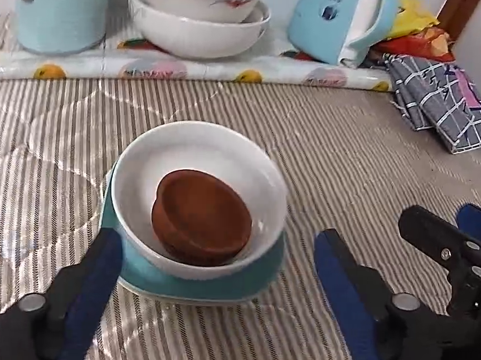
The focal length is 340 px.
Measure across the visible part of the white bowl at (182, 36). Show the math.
Real size ≈ 16.3 cm
Edges: (131, 15), (262, 35)
Size in the image = √((262 - 131)² + (35 - 15)²) = 133 px
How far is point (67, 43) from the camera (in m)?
0.38
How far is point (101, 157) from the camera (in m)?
0.31
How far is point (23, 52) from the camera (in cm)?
37.5
